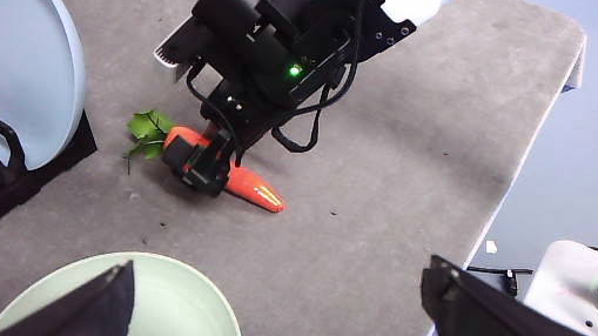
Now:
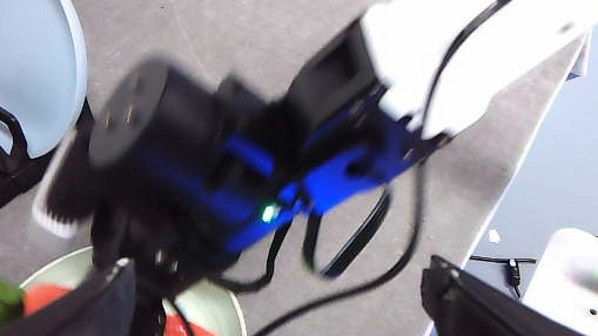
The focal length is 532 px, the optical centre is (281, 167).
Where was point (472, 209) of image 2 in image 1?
[469, 221]
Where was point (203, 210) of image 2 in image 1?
moved
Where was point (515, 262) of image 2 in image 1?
[512, 273]
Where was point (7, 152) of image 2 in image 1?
[5, 163]
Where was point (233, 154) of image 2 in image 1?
moved
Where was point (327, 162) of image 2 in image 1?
moved
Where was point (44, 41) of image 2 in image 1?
[42, 54]
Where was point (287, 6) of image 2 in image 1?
hidden
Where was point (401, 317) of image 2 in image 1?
[398, 329]
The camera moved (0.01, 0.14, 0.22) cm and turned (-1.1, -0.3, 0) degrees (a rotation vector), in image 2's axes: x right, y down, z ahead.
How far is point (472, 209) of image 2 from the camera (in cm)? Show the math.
In image 1: (469, 221)
Lens distortion: small
Without the rotation = (469, 221) rotated by (1.1, 0.3, 0) degrees = (472, 211)
Shift in y = 211 − 209 = 2 px, too small to triangulate
Depth by eye ≈ 51.7 cm
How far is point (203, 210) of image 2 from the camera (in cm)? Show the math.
In image 1: it moved, so can't triangulate
Depth by eye ≈ 24.8 cm
